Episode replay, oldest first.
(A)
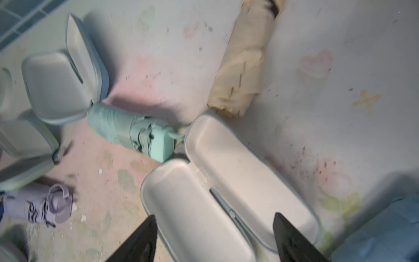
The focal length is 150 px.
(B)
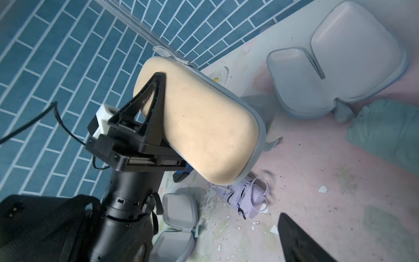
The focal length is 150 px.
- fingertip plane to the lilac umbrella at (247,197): 12.9 cm
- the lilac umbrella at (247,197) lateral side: Right
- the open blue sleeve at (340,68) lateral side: Right
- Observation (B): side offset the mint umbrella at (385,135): Right 19.1 cm
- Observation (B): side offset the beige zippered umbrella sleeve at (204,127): Left 0.7 cm
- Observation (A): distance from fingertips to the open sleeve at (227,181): 12.0 cm
